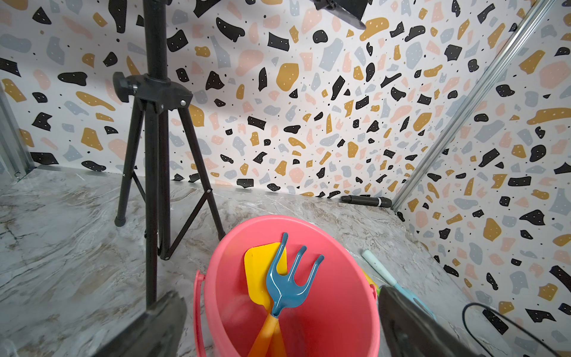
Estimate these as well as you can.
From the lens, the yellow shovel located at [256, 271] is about 0.31 metres away.
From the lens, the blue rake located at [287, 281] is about 0.31 metres away.
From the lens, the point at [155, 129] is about 0.23 metres away.
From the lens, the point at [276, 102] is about 0.54 metres away.
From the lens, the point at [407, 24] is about 0.51 metres away.
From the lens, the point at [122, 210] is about 0.38 metres away.
